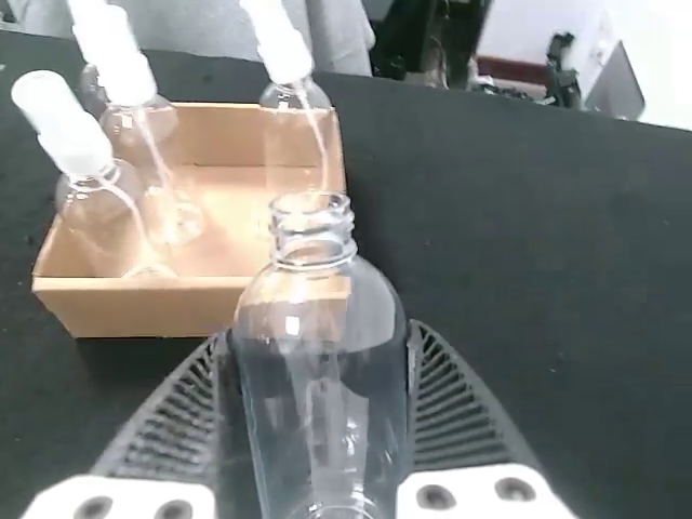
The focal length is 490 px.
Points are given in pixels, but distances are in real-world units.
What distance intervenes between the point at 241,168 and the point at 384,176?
0.104 metres

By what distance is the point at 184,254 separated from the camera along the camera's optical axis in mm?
310

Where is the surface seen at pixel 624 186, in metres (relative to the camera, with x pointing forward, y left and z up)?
(0.348, -0.201, 0.049)

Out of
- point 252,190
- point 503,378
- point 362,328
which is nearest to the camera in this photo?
point 362,328

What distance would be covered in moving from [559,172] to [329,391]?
30.7 centimetres

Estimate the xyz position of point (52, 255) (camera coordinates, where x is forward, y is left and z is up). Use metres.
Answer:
(0.250, 0.146, 0.000)

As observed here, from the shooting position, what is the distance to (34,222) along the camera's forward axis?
325 mm

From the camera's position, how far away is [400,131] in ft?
1.246

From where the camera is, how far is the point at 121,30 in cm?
22.0

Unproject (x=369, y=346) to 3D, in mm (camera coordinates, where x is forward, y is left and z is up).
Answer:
(110, -6, -21)

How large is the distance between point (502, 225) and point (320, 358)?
25.0 centimetres

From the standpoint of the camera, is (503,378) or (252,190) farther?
(252,190)

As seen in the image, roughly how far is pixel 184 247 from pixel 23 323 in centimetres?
9.8

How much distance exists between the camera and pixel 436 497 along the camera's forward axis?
0.075 metres

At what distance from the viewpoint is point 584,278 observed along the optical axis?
11.89 inches

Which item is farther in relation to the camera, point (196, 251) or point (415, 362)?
point (196, 251)

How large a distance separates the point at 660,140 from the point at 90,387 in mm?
425

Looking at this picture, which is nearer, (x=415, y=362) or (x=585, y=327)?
(x=415, y=362)

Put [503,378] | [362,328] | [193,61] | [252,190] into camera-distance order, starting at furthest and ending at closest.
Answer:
[193,61] > [252,190] > [503,378] > [362,328]

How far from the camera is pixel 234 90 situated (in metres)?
0.408

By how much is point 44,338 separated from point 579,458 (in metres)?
0.289

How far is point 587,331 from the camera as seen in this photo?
0.922 ft

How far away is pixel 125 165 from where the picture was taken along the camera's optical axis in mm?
228
